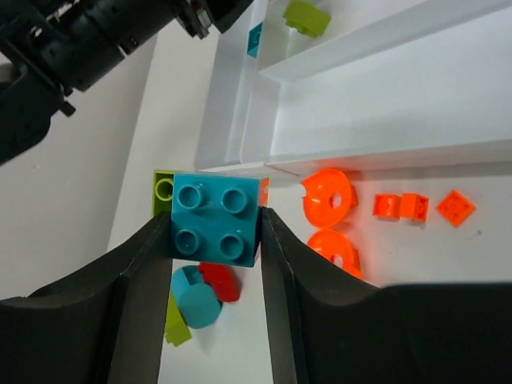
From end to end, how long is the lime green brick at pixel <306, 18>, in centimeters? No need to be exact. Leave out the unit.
4
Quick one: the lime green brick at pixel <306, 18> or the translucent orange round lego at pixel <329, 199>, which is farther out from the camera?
lime green brick
